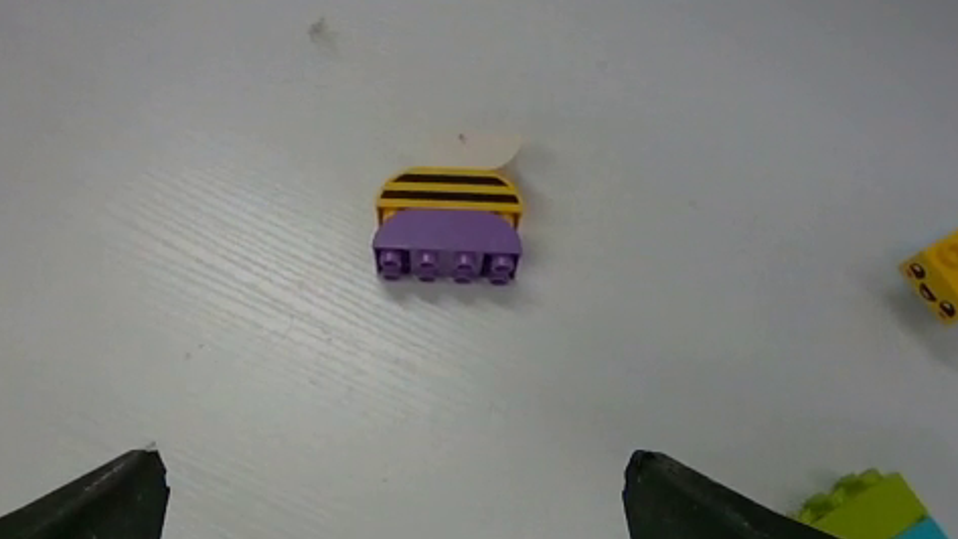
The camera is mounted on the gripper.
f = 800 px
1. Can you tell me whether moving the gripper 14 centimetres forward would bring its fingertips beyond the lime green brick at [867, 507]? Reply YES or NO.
YES.
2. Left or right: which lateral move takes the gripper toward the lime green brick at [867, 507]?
right
